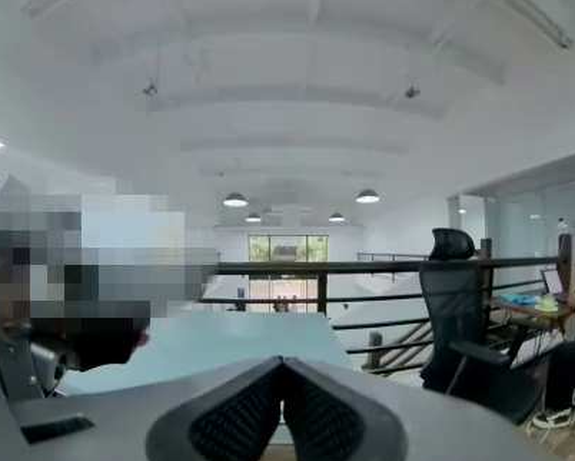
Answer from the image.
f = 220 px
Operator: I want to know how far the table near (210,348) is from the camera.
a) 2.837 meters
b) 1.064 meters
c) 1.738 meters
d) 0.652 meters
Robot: d
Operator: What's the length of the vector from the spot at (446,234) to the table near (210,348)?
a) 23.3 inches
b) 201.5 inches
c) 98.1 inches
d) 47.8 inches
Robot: d
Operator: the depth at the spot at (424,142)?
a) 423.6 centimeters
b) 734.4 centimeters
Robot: a
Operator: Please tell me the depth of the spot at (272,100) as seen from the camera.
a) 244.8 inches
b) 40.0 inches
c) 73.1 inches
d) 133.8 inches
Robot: d
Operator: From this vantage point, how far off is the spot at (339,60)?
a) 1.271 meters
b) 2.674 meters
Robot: b
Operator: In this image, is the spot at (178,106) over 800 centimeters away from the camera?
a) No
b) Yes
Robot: a
